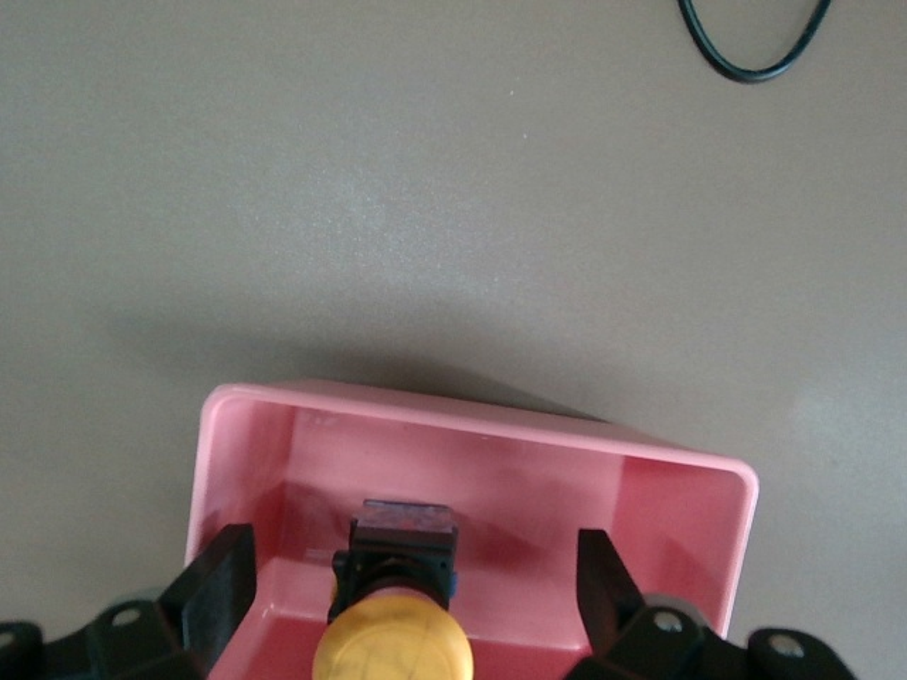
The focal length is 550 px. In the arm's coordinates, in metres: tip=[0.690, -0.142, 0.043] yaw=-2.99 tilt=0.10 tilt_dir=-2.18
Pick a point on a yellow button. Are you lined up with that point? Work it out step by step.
Yellow button: pixel (394, 645)
Spot straight below the gripper: (420, 541)
Gap right in the image ≈ -0.006 m
Gap up in the image ≈ -0.009 m
Image right, in the arm's axes = (cos(yaw), sin(yaw)) = (cos(-2.99), sin(-2.99)) = (-0.989, -0.151)
Image up, in the arm's axes = (-sin(yaw), cos(yaw)) = (0.151, -0.989)
Move = gap right · image right + gap up · image up = -0.006 · (-0.989, -0.151) + (-0.009) · (0.151, -0.989) = (0.005, 0.010) m
Target = tip + move = (0.690, -0.142) + (0.005, 0.010) = (0.695, -0.132) m
Distance to move = √(0.005² + 0.010²) = 0.011 m
Lined up (within 0.02 m)? 0.011 < 0.02, so yes
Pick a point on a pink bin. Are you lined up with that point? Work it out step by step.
Pink bin: pixel (468, 421)
Spot straight below the gripper: (420, 541)
Gap right in the image ≈ 0.013 m
Gap up in the image ≈ 0.039 m
Image right, in the arm's axes = (cos(yaw), sin(yaw)) = (cos(-2.99), sin(-2.99)) = (-0.989, -0.151)
Image up, in the arm's axes = (-sin(yaw), cos(yaw)) = (0.151, -0.989)
Move = gap right · image right + gap up · image up = 0.013 · (-0.989, -0.151) + 0.039 · (0.151, -0.989) = (-0.007, -0.041) m
Target = tip + move = (0.690, -0.142) + (-0.007, -0.041) = (0.683, -0.183) m
Distance to move = √((-0.007)² + (-0.041)²) = 0.042 m
Lined up (within 0.02 m)? 0.042 ≥ 0.02, so no
